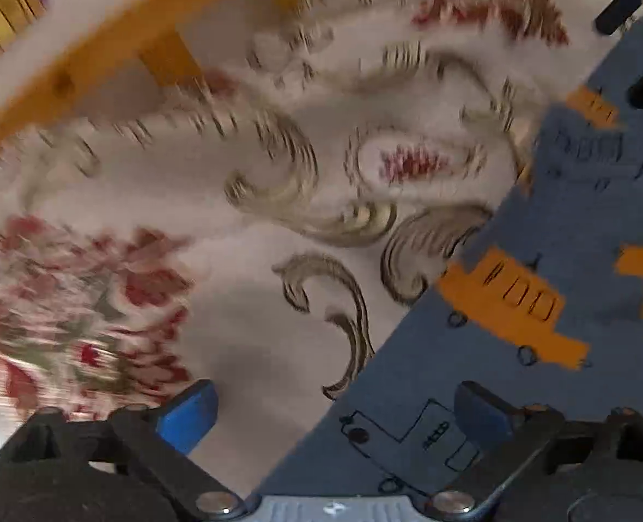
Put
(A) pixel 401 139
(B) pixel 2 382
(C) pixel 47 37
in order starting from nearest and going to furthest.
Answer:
(B) pixel 2 382
(A) pixel 401 139
(C) pixel 47 37

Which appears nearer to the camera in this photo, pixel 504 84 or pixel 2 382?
pixel 2 382

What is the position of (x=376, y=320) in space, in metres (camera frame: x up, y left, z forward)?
(-0.027, -0.025, 0.181)

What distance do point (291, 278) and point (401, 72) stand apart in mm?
151

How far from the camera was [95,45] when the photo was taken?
0.320 metres

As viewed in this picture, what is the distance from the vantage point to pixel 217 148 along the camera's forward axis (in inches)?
8.84

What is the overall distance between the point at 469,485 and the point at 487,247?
0.494ft

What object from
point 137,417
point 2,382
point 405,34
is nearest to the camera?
point 137,417

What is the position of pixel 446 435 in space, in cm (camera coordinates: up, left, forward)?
(-7.2, -5.1, 15.0)

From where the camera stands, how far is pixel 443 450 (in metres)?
0.147

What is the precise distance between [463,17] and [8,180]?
35.7 centimetres

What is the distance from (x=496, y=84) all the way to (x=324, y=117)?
0.420 feet

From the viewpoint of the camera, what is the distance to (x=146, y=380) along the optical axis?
15.7 cm

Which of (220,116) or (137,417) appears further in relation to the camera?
(220,116)

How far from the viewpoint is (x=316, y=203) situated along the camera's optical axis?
0.193m

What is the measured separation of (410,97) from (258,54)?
214 millimetres

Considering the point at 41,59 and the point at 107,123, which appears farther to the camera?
the point at 41,59

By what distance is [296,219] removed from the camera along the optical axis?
18.2 cm

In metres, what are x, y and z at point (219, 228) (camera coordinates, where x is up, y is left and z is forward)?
(0.016, 0.048, 0.185)

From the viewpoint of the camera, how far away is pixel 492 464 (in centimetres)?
6.6

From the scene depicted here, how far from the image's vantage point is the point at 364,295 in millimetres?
180

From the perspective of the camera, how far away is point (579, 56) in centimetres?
25.9

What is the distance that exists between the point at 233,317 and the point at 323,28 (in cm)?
28.2
